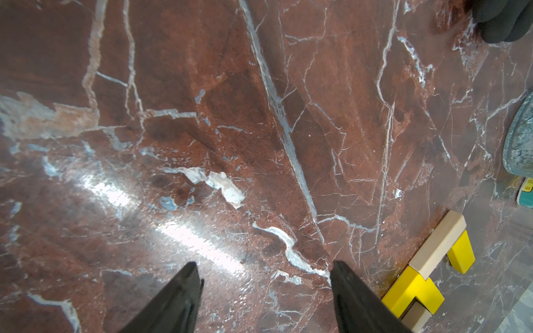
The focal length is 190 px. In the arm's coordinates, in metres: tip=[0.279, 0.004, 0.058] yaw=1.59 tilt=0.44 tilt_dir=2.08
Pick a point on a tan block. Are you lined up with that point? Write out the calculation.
Tan block: at (450, 228)
Going straight down, the gripper lands at: (240, 221)
Error right in the picture ≈ 0.271 m
Error up in the picture ≈ -0.062 m
Picture right, in the arm's axes = (cos(yaw), sin(yaw)) = (cos(1.59), sin(1.59)) = (-0.019, 1.000)
Picture up, in the arm's axes = (-sin(yaw), cos(yaw)) = (-1.000, -0.019)
Move = error right * picture right + error up * picture up = 0.271 * (-0.019, 1.000) + (-0.062) * (-1.000, -0.019) = (0.057, 0.272) m
Target = tip + move = (0.279, 0.004) + (0.057, 0.272) = (0.336, 0.276) m
Length of the move = sqrt(0.057^2 + 0.272^2) = 0.278 m
Lined up (within 0.02 m)? 0.278 >= 0.02, so no
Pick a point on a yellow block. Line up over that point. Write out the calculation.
Yellow block: at (409, 287)
Going straight down, the gripper lands at: (240, 221)
Error right in the picture ≈ 0.212 m
Error up in the picture ≈ -0.128 m
Picture right, in the arm's axes = (cos(yaw), sin(yaw)) = (cos(1.59), sin(1.59)) = (-0.019, 1.000)
Picture up, in the arm's axes = (-sin(yaw), cos(yaw)) = (-1.000, -0.019)
Move = error right * picture right + error up * picture up = 0.212 * (-0.019, 1.000) + (-0.128) * (-1.000, -0.019) = (0.124, 0.214) m
Target = tip + move = (0.279, 0.004) + (0.124, 0.214) = (0.403, 0.218) m
Length of the move = sqrt(0.124^2 + 0.214^2) = 0.247 m
Lined up before moving (within 0.02 m)? 0.247 >= 0.02, so no
